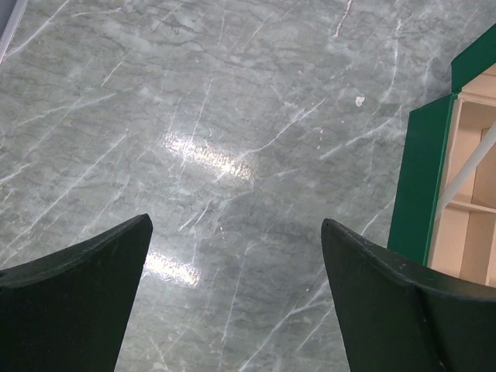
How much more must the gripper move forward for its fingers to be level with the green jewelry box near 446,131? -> 11 cm
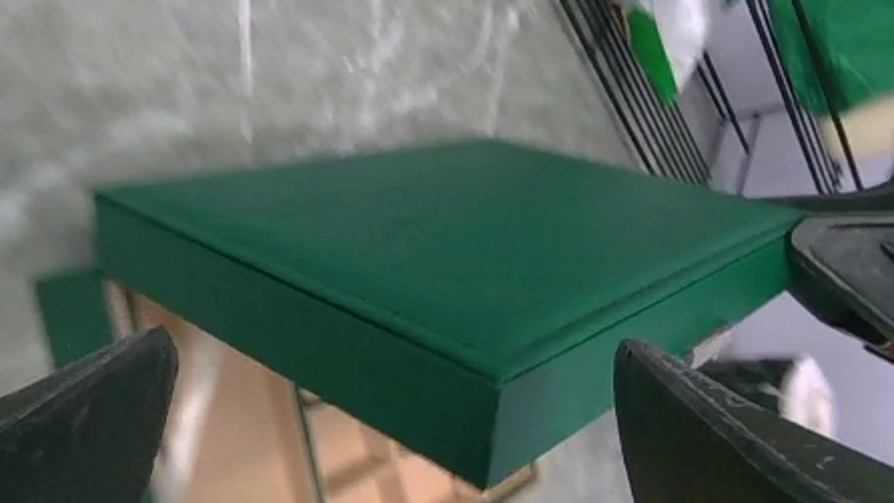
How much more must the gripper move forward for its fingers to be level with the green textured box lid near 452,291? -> 3 cm
